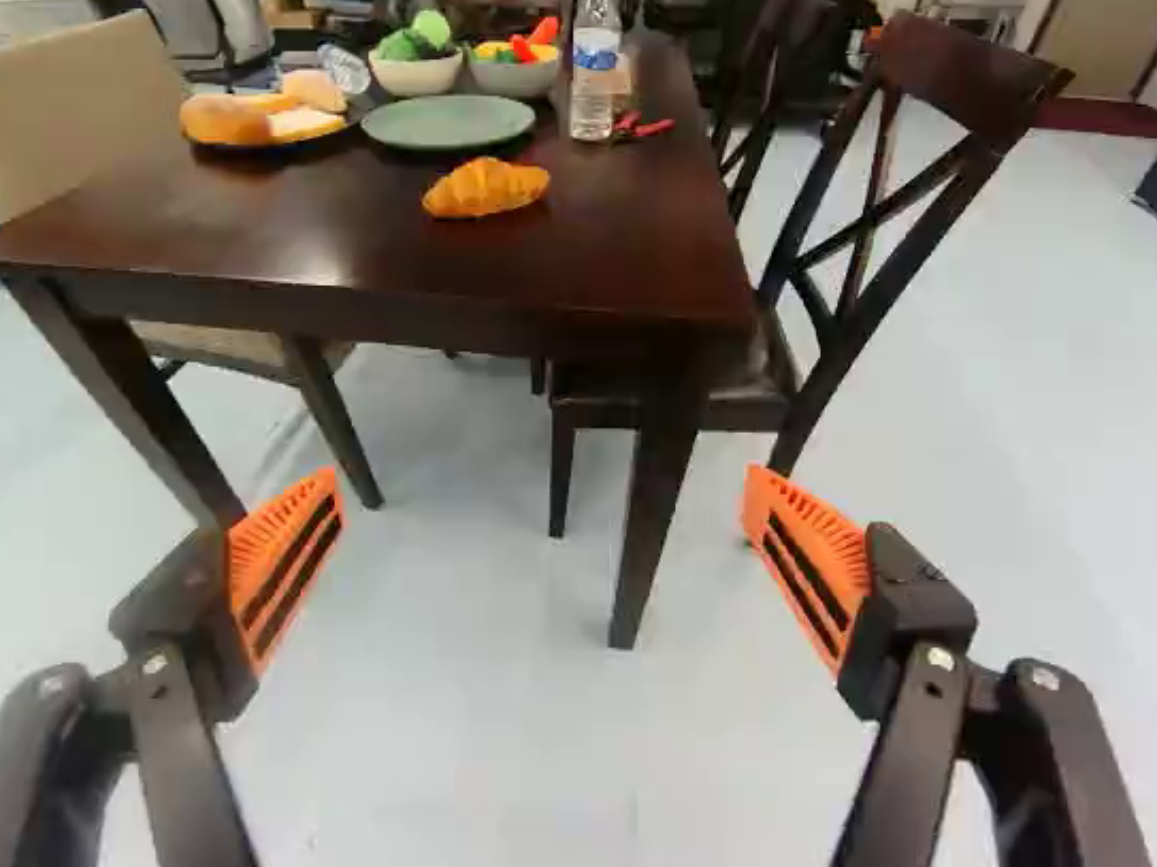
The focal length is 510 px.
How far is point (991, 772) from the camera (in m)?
0.101
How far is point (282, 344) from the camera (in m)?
0.801
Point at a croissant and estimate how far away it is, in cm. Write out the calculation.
Position in the image: (484, 188)
Edges: (429, 187), (546, 187)
Size in pixels = 546 − 429 = 117 px
True size ≈ 12.5 cm
Distance from the camera = focal length × true size / size in pixels = 510 × 12.5 / 117 = 54.5 cm
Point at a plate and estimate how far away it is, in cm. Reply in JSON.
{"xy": [448, 122], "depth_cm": 77.1}
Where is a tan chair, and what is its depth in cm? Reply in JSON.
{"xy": [37, 99], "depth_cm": 76.4}
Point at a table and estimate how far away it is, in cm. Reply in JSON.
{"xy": [246, 228], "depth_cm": 51.4}
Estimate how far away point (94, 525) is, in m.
1.043
